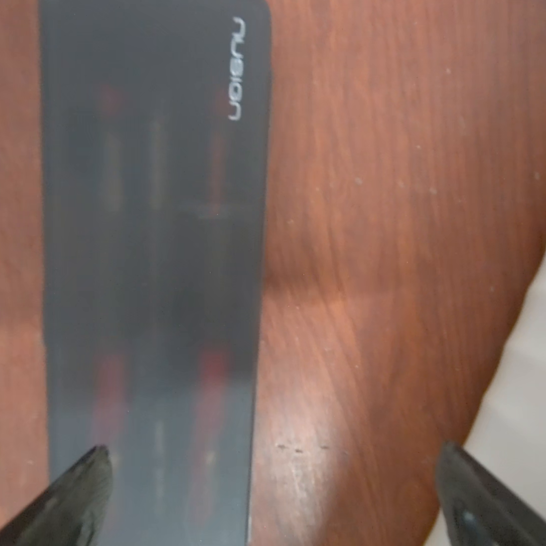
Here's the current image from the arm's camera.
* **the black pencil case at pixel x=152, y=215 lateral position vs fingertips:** 4 cm left
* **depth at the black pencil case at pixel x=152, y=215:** 11 cm
